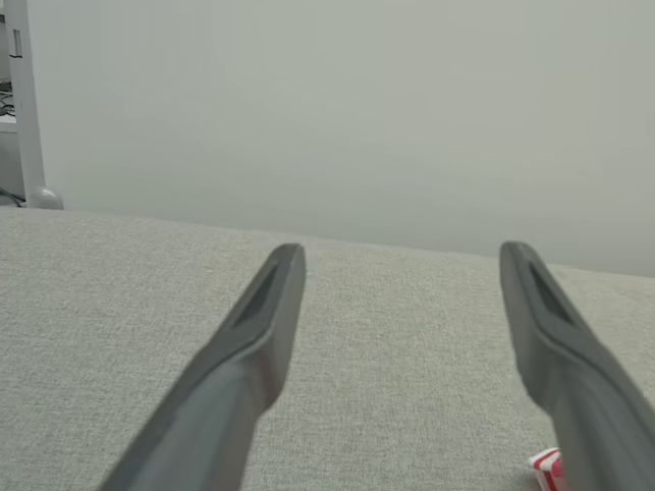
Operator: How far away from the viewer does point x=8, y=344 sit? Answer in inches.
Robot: 12.3 inches
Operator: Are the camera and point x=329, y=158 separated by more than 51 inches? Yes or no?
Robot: no
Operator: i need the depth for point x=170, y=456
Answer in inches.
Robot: 2.6 inches
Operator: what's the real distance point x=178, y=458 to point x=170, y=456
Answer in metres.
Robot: 0.001 metres
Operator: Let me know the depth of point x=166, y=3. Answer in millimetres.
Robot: 604 millimetres
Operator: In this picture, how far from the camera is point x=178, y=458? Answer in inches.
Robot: 2.6 inches
